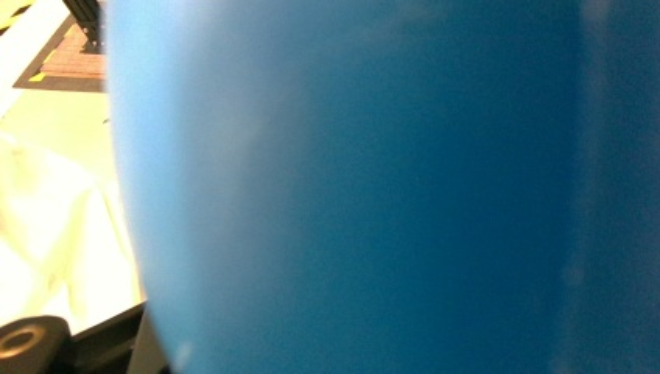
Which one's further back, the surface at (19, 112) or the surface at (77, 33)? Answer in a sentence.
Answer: When the surface at (19, 112) and the surface at (77, 33) are compared by camera distance, the farther is the surface at (77, 33).
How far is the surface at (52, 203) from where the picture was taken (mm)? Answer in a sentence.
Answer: The photo places the surface at (52, 203) at a depth of 343 millimeters.
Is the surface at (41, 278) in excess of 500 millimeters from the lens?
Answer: No
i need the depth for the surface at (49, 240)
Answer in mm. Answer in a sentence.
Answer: In camera coordinates, the surface at (49, 240) has a depth of 318 millimeters.
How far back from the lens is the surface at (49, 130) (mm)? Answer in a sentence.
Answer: The camera is separated from the surface at (49, 130) by 1154 millimeters.
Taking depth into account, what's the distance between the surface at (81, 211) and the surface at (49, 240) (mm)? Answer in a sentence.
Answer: The real-world distance between the surface at (81, 211) and the surface at (49, 240) is approximately 46 millimeters.
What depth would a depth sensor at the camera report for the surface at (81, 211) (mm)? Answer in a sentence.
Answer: Along the camera's viewing axis, the surface at (81, 211) is 355 millimeters out.
